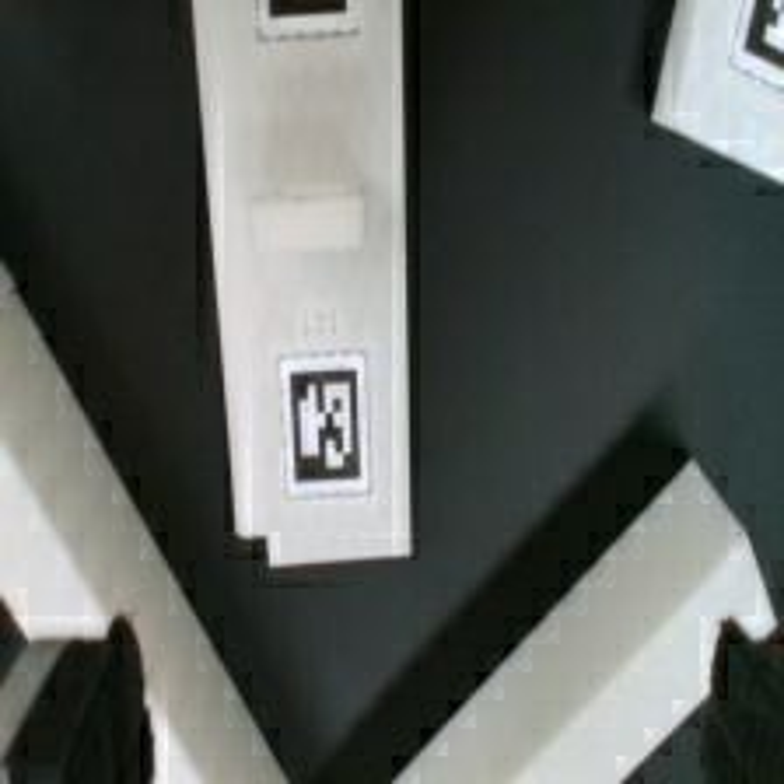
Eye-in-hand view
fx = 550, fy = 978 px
How far away does the black-and-white tag seen at 323,397 sit from the point where this was shot? Spell it out.
Sixteen centimetres
